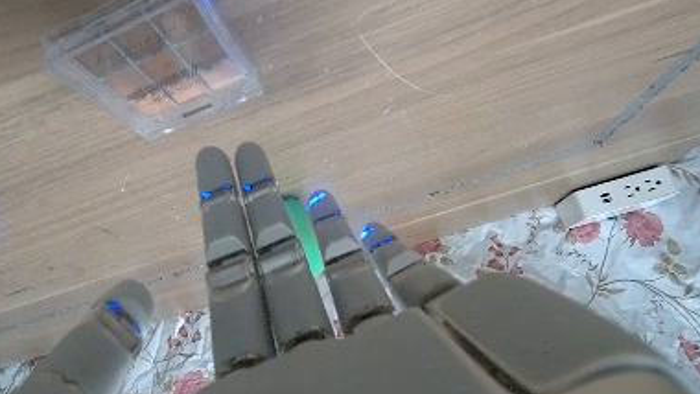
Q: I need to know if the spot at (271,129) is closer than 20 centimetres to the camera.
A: no
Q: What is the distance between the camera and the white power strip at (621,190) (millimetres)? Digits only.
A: 701
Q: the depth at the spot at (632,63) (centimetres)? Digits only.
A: 35.2
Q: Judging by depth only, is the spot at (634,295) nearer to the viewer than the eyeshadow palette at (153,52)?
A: no
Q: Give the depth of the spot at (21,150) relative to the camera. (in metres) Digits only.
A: 0.208
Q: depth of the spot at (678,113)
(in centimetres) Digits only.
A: 50.0
